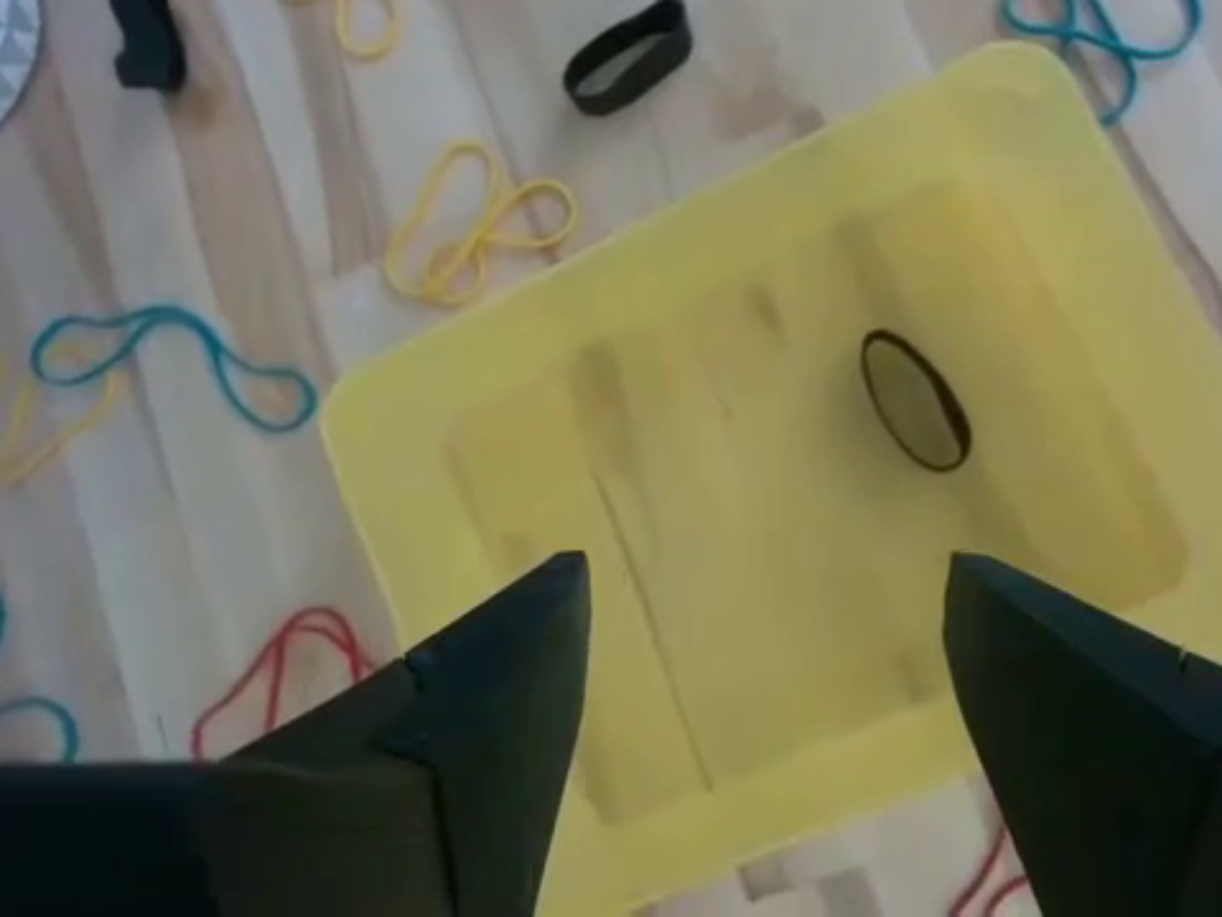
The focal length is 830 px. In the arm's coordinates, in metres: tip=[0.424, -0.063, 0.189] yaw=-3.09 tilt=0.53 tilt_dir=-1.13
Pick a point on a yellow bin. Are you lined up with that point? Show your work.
Yellow bin: pixel (533, 434)
Spot straight below the gripper: (850, 575)
Error right in the picture ≈ -0.120 m
Error up in the picture ≈ 0.054 m
Picture right, in the arm's axes = (cos(yaw), sin(yaw)) = (cos(-3.09), sin(-3.09)) = (-0.999, -0.052)
Picture up, in the arm's axes = (-sin(yaw), cos(yaw)) = (0.052, -0.999)
Move = error right · picture right + error up · picture up = -0.120 · (-0.999, -0.052) + 0.054 · (0.052, -0.999) = (0.123, -0.048) m
Goal = tip + move = (0.424, -0.063) + (0.123, -0.048) = (0.547, -0.111) m
Distance to move = √(0.123² + (-0.048)²) = 0.132 m
Lined up (within 0.02 m)? 0.132 ≥ 0.02, so no
